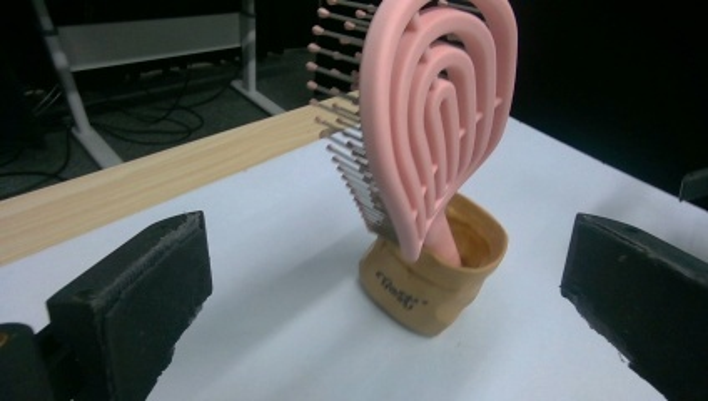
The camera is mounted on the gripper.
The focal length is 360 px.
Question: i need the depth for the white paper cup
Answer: white paper cup not found

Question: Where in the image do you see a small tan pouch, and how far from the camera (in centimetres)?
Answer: x=434, y=283, 21.7cm

